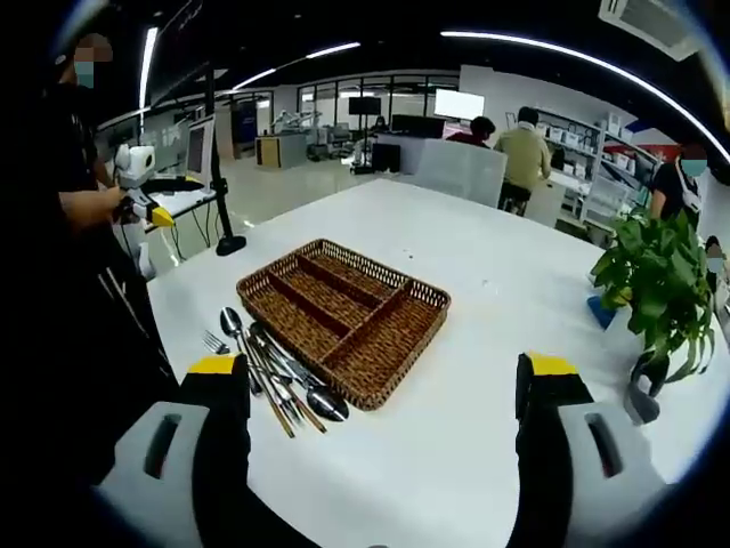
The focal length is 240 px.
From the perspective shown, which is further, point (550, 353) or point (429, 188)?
point (429, 188)

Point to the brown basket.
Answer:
[343,313]

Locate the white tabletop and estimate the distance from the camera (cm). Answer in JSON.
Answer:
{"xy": [457, 296], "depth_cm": 51.0}

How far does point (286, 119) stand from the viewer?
16.071 feet

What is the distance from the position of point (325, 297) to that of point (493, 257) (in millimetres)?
482

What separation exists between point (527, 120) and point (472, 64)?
3269 millimetres

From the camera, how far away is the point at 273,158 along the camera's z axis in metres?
4.629

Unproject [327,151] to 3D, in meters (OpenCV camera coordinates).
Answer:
(-1.188, -2.492, 5.353)

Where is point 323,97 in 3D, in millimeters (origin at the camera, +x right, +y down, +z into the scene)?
(-1368, -3985, 5073)

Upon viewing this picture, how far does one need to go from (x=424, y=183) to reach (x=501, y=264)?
29.22 inches

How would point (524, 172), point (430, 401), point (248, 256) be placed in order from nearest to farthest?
point (430, 401) < point (248, 256) < point (524, 172)

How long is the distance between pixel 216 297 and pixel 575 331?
0.839 meters

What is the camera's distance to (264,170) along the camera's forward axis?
4.687 m

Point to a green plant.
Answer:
(655,279)

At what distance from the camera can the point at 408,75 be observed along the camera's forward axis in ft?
14.540

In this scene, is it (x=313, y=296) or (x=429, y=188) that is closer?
(x=313, y=296)

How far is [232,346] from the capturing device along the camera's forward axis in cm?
35.5

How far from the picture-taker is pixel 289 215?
820 mm

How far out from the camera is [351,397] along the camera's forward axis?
28.8 centimetres

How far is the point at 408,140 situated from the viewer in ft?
13.702
